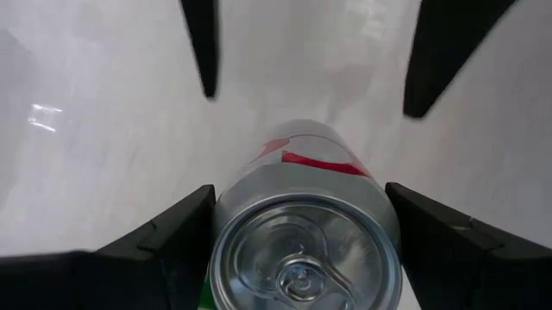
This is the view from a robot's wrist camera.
- How far is the spot at (272, 177) from me, looking through this camera?
- The spot at (272, 177) sits about 84 mm away.
- Give me the range from the camera to the spot at (217, 139).
- Looks like 235 mm.
- Is the spot at (295, 234) set back farther from the camera than the spot at (545, 138)? Reply YES or NO.
- NO
- How far does the camera sit from the spot at (146, 105)?
- It's 236 mm away.
